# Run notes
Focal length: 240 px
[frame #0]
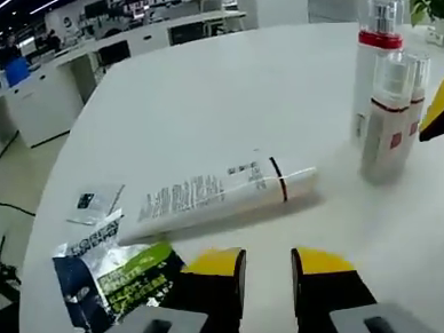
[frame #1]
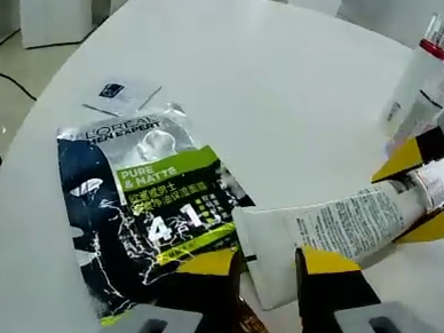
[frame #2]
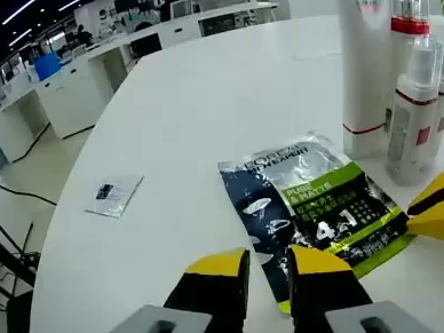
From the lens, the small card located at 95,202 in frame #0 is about 0.248 meters away.
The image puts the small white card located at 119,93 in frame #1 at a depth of 0.225 meters.
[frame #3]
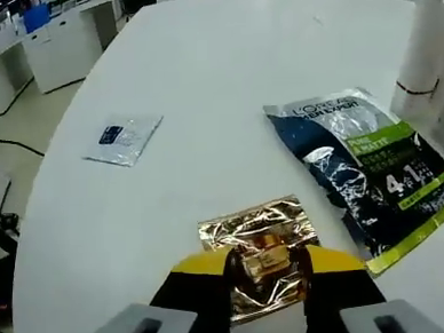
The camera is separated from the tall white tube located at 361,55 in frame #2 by 0.142 meters.
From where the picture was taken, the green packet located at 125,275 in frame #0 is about 0.173 meters away.
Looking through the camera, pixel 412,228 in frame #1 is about 0.134 meters away.
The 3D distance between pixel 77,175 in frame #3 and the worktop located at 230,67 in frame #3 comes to 0.207 meters.
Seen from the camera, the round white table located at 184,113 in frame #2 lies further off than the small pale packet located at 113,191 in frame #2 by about 0.102 meters.
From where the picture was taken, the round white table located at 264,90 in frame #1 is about 0.269 meters away.
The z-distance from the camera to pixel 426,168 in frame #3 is 0.132 meters.
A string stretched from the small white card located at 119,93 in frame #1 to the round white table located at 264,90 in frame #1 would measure 0.164 meters.
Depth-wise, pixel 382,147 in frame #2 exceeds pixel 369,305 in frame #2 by 0.135 meters.
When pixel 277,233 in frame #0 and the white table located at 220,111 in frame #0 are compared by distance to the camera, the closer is pixel 277,233 in frame #0.
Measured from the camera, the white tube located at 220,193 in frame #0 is 0.194 meters away.
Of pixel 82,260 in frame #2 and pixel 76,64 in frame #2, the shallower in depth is pixel 82,260 in frame #2.
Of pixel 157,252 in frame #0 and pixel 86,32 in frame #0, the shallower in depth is pixel 157,252 in frame #0.
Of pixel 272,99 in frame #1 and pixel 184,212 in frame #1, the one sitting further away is pixel 272,99 in frame #1.
